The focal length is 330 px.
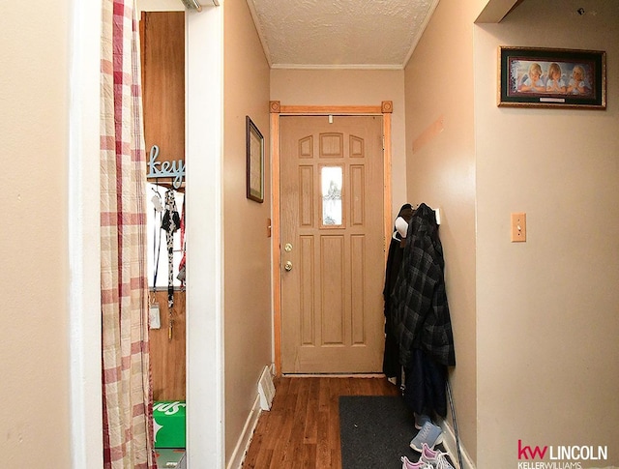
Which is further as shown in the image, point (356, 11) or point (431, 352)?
point (356, 11)

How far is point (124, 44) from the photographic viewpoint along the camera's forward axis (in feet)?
2.75

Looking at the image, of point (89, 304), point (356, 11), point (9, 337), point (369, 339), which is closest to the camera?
point (9, 337)

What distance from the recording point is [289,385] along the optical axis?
8.75 feet

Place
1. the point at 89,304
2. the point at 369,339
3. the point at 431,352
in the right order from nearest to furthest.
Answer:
the point at 89,304
the point at 431,352
the point at 369,339

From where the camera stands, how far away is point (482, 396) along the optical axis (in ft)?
5.01

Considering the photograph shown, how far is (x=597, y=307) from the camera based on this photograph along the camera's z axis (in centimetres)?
154

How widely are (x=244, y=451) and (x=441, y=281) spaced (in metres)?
1.42

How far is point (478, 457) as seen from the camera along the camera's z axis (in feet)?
4.95

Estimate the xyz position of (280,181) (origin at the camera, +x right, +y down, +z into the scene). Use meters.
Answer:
(-0.25, -0.45, 2.83)

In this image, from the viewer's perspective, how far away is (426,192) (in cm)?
230

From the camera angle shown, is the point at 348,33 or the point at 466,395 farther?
the point at 348,33

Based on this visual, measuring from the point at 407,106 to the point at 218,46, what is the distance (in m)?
1.79

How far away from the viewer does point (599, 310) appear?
154cm

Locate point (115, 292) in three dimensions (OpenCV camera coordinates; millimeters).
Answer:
(-452, 135, 778)

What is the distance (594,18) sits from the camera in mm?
1564

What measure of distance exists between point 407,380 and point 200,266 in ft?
4.35

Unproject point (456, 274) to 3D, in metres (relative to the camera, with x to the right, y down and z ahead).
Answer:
(0.77, 0.21, 1.77)

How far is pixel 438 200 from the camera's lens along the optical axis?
204 centimetres

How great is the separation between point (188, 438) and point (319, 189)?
1982mm

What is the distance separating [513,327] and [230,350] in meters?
1.32

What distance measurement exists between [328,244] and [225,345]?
58.4 inches

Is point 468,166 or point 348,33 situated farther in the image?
point 348,33
